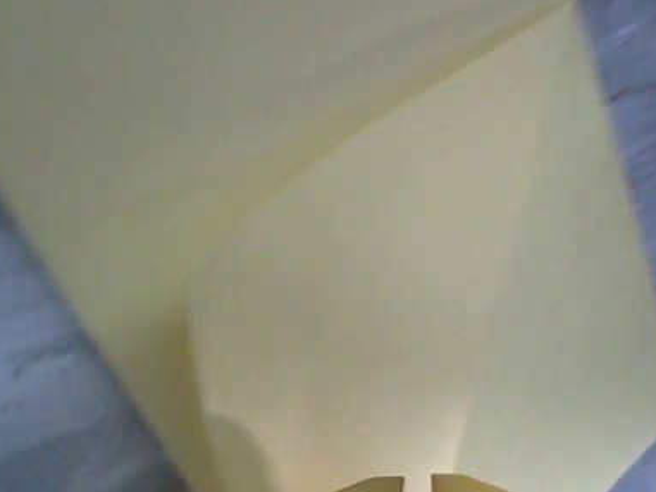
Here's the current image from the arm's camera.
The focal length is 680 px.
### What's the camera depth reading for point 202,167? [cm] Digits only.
9.2

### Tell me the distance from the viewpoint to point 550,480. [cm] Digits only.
13.0

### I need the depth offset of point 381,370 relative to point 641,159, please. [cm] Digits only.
-2.3

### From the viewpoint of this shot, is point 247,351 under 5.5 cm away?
nope

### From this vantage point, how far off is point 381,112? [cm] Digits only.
10.3

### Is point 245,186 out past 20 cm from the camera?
nope

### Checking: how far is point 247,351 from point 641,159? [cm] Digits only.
8.9

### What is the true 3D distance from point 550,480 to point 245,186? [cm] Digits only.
8.6

